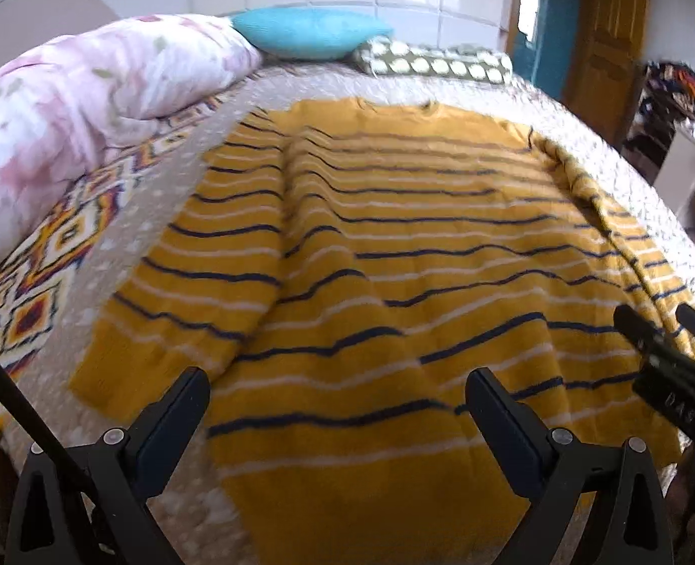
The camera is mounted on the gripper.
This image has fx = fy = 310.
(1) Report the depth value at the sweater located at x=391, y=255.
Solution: About 218 mm.
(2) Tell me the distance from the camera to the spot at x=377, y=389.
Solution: About 138 mm.
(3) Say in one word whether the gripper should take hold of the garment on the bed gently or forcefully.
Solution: Gently
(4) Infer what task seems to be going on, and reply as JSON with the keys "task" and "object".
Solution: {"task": "folding or arranging clothing", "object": "striped long-sleeved top"}
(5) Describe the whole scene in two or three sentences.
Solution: A mustard-yellow, long-sleeved top with dark and pale stripes is spread out on a bed with a patterned cover. Behind it are a turquoise pillow and a green and white patterned cushion, with a bulky pink floral bedding item to the left. Black gripper fingers show at the bottom and right edges, and a brown wooden door is in the background.
